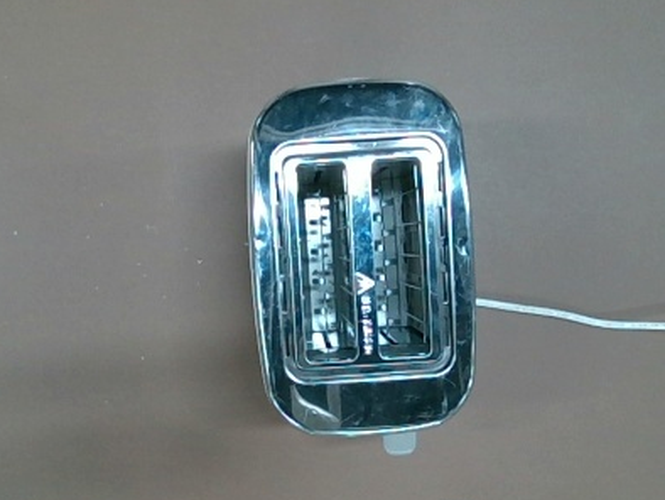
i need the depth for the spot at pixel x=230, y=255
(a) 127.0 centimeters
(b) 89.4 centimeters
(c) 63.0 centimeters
c
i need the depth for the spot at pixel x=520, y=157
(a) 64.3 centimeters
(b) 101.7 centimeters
a
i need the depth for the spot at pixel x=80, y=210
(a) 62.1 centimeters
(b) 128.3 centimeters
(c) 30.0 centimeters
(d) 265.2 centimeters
a
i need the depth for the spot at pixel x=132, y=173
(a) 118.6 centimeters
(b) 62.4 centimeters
b
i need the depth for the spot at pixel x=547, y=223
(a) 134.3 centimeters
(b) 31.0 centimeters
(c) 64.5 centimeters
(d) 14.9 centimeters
c
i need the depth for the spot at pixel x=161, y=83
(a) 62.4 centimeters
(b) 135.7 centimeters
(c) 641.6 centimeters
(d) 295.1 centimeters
a
